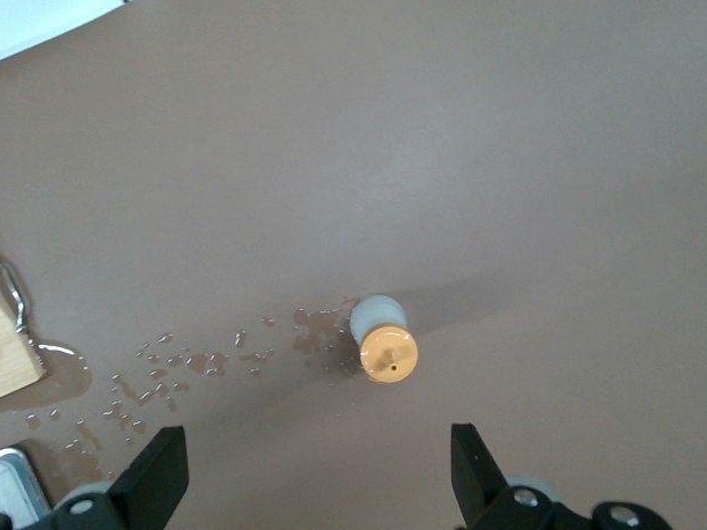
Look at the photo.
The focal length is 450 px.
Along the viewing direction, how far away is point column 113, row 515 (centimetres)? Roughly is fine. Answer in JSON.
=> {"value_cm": 10}
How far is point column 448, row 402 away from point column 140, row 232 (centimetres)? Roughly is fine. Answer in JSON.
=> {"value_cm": 45}
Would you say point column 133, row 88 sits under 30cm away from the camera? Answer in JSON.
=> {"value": false}
